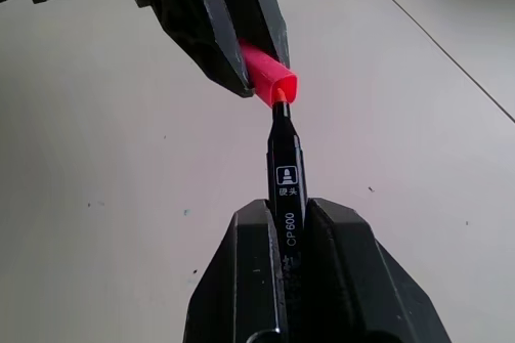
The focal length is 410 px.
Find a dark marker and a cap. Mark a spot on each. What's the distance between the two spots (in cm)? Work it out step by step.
Dark marker: at (286, 185), depth ≈ 9.6 cm
Cap: at (271, 76), depth ≈ 11.1 cm
Gap across the image ≈ 3.0 cm
Depth gap = 11.1 - 9.6 = 1.5 cm
Distance = √(gap across the image² + depth gap²) = √(3.0² + 1.5²) = 3.4 cm
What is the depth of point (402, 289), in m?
0.064
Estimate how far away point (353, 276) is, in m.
0.064
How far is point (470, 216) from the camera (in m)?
0.211
